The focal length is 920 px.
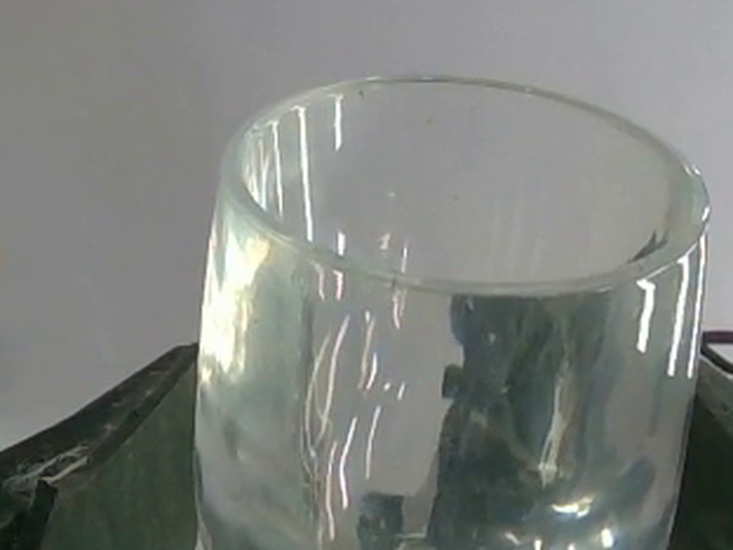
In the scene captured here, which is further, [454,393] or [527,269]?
[527,269]

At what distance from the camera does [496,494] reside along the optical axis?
10.8cm

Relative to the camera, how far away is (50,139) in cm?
90.4

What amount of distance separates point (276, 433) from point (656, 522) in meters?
0.052

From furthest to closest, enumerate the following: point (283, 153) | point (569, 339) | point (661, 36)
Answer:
point (661, 36), point (283, 153), point (569, 339)

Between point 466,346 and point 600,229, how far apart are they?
52 millimetres

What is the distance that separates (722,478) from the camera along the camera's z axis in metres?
0.098

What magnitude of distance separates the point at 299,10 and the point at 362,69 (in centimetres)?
8.0

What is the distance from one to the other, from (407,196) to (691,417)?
0.063 m

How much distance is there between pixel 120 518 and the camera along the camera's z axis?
9.7cm

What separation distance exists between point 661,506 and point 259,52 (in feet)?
2.634

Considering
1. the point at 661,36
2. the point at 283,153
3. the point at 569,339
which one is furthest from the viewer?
the point at 661,36

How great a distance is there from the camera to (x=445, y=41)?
852 millimetres

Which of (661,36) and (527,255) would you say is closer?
(527,255)

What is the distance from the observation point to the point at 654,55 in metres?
0.833

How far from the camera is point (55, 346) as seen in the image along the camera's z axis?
0.939 metres

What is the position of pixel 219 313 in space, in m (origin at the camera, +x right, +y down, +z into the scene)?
(-0.018, 0.005, 0.116)

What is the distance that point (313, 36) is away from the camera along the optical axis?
0.864m

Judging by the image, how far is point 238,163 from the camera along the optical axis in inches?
4.84

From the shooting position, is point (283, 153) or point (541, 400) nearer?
point (541, 400)

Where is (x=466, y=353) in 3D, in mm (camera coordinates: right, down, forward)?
(11, 9, 101)

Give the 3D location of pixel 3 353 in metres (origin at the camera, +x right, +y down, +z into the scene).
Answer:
(-0.359, 0.078, 0.945)
